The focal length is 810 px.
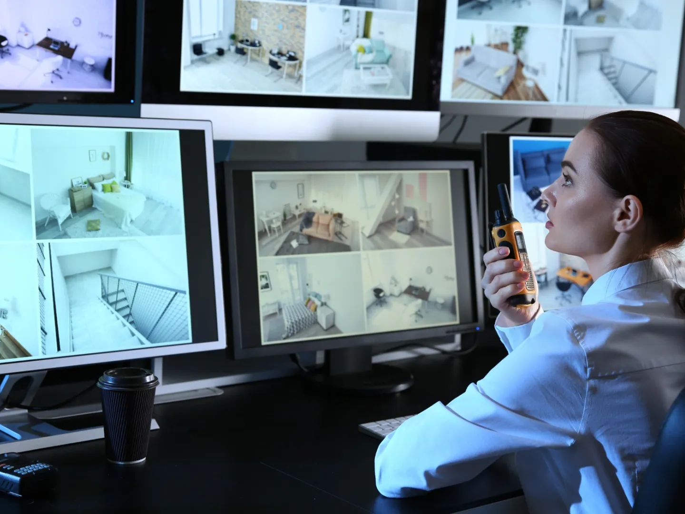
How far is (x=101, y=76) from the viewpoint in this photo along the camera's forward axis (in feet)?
4.55

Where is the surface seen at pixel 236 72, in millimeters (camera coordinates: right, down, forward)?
(-199, -347, 1529)

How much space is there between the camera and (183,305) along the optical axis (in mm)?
1282

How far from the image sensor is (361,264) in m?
1.49

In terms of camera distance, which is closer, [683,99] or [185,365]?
[185,365]

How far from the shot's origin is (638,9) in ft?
6.39

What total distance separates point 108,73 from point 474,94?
83cm

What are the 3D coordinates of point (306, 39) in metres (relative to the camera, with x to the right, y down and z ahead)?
(-0.07, -0.43, 1.58)

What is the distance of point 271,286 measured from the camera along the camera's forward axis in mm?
1403

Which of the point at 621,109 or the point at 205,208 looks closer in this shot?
the point at 205,208

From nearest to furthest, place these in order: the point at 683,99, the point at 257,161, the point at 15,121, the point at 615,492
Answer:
the point at 615,492 < the point at 15,121 < the point at 257,161 < the point at 683,99

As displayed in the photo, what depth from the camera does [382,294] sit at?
4.92ft

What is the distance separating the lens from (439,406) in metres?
0.93

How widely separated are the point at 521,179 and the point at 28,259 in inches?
39.2

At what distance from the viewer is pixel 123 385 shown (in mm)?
1060

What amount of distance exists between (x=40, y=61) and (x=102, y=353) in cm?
50

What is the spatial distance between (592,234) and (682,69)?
159cm

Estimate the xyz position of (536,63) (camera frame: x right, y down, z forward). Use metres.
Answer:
(0.45, -0.45, 1.88)

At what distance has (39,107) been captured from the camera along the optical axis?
1.51 meters

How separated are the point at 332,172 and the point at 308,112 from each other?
0.67 ft

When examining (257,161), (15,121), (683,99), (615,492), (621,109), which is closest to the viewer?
(615,492)

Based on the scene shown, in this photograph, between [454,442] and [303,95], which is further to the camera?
[303,95]

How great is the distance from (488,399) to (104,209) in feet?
2.14
